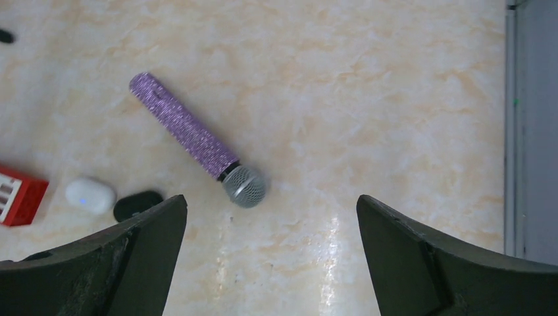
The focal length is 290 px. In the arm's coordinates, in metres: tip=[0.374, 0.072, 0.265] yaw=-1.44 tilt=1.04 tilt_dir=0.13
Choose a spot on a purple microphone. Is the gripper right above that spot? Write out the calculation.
Purple microphone: pixel (243, 181)
Spot straight below the gripper: (276, 206)
Gap right in the picture ≈ -0.040 m
Gap up in the picture ≈ 0.031 m
Picture right, in the arm's axes = (cos(yaw), sin(yaw)) = (cos(-1.44), sin(-1.44)) = (0.130, -0.991)
Picture up, in the arm's axes = (-sin(yaw), cos(yaw)) = (0.991, 0.130)
Move = gap right · picture right + gap up · picture up = -0.040 · (0.130, -0.991) + 0.031 · (0.991, 0.130) = (0.026, 0.044) m
New position = tip + move = (0.374, 0.072) + (0.026, 0.044) = (0.400, 0.116) m
Distance to move = √(0.026² + 0.044²) = 0.051 m
Lined up (within 0.02 m)? 0.051 ≥ 0.02, so no
